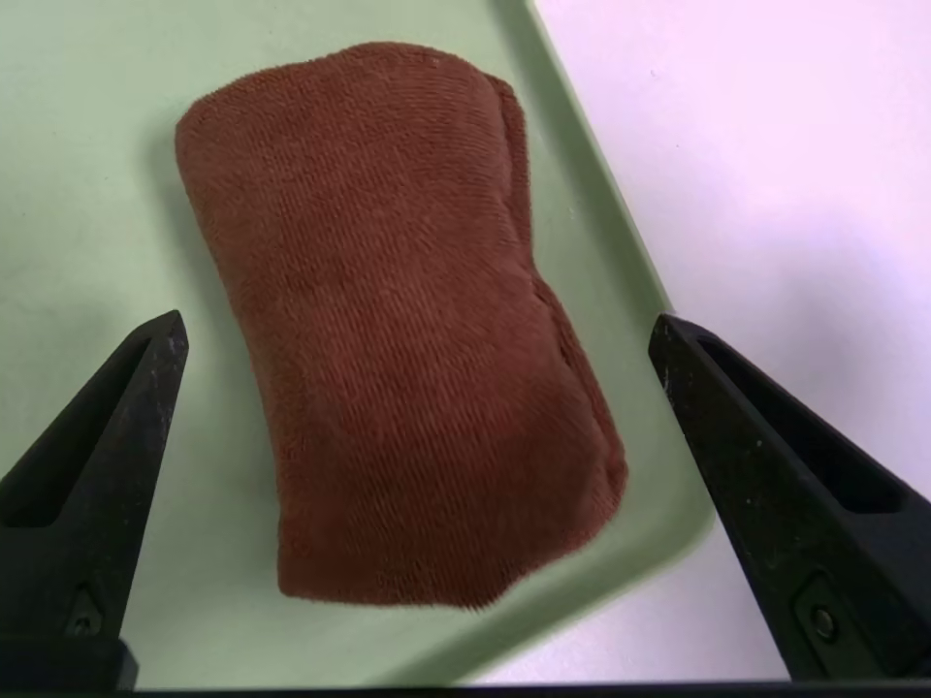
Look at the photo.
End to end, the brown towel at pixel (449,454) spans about 12 cm.
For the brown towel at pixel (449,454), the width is 7 cm.
